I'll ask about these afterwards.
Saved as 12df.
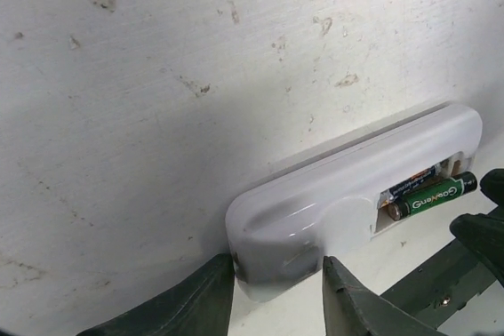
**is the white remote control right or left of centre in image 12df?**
right

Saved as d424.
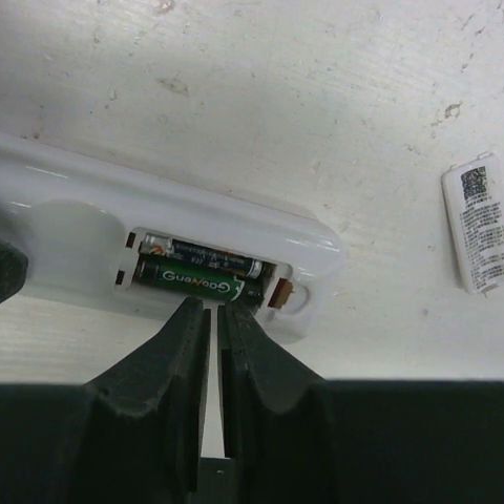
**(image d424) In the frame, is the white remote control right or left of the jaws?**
left

